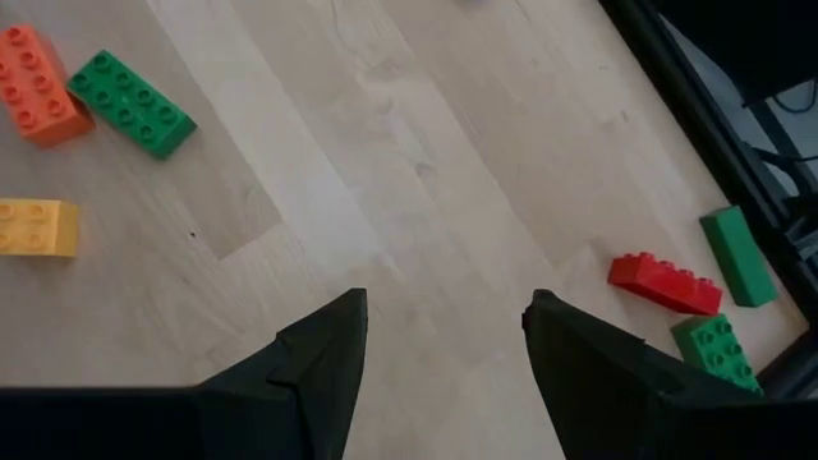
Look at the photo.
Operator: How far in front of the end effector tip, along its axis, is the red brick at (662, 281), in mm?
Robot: roughly 150 mm
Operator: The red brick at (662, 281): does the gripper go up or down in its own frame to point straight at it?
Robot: down
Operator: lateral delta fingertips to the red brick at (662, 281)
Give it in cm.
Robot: 15.8 cm to the right
